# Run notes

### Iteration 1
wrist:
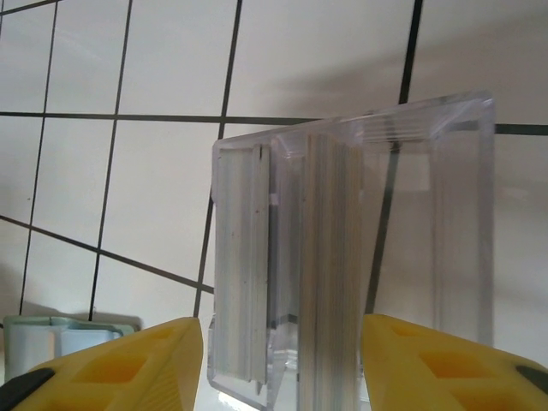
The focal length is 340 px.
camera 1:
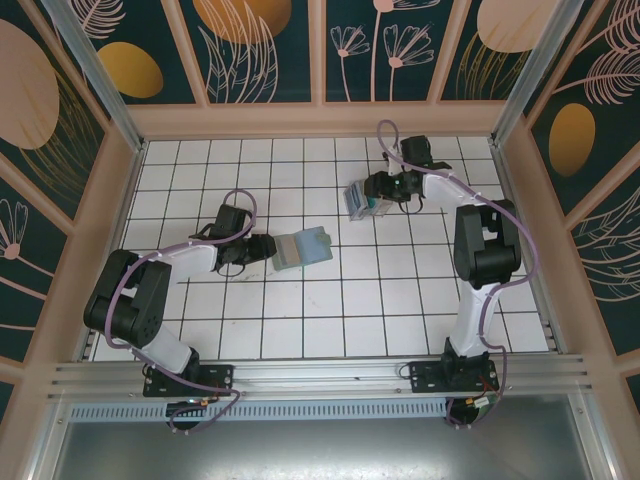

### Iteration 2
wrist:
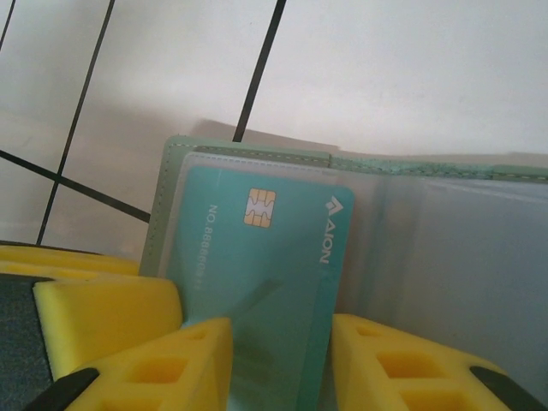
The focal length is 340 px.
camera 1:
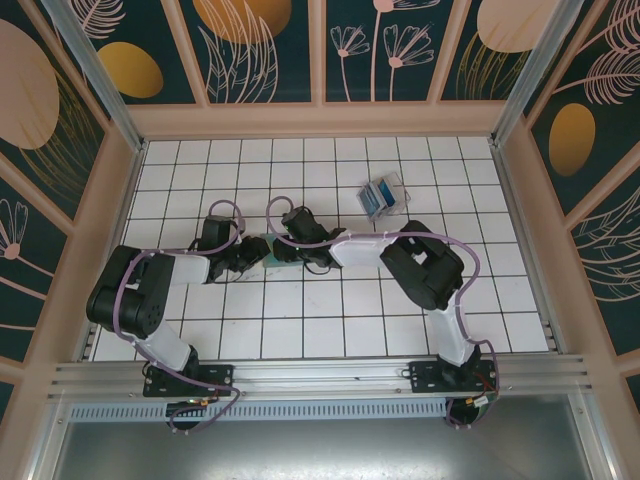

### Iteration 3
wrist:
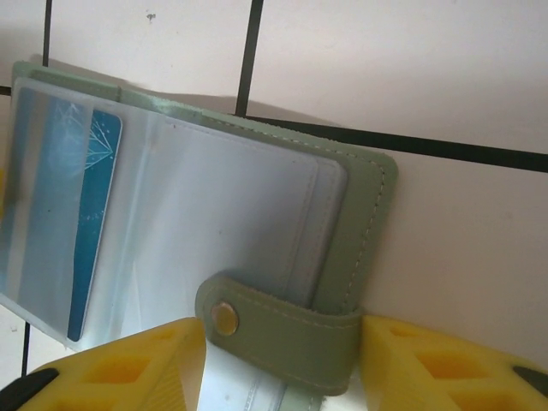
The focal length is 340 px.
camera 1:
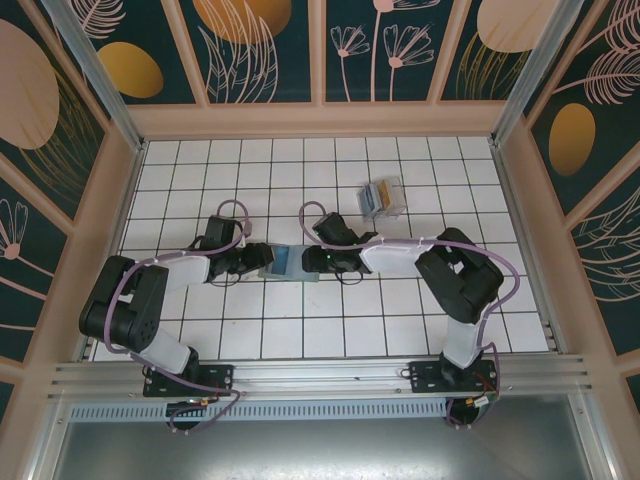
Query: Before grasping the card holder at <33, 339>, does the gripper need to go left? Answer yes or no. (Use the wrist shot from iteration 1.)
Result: Yes
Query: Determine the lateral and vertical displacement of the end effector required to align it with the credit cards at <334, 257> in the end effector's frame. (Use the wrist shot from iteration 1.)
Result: 16 mm to the right and 15 mm up
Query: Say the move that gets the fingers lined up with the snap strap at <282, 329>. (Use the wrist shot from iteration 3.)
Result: 0 mm to the right and 6 mm up
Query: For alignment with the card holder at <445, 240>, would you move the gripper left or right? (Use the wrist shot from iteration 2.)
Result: Right
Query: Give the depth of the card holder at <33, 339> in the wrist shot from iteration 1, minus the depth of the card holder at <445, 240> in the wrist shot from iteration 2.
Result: 182 mm
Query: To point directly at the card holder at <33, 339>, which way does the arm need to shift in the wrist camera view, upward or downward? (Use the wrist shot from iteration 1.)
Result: Down
